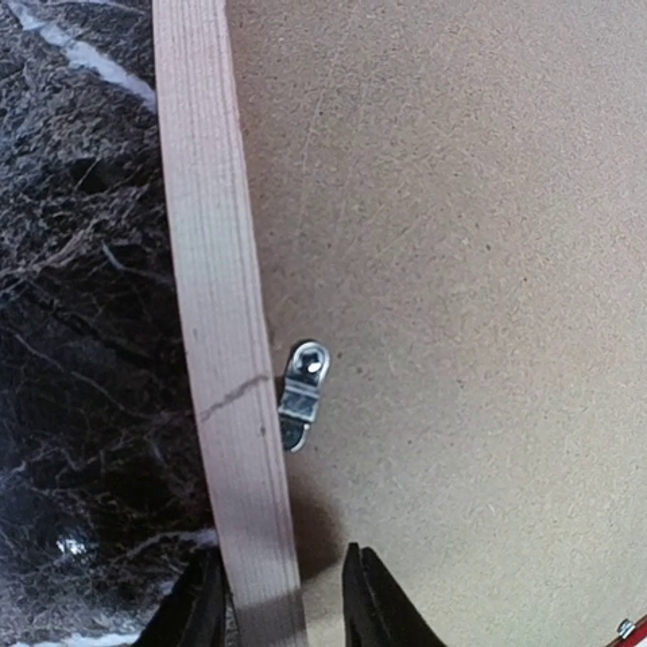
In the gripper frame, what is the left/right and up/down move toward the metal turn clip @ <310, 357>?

0.5 cm to the right; 4.0 cm up

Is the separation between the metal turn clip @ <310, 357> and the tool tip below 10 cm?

Yes

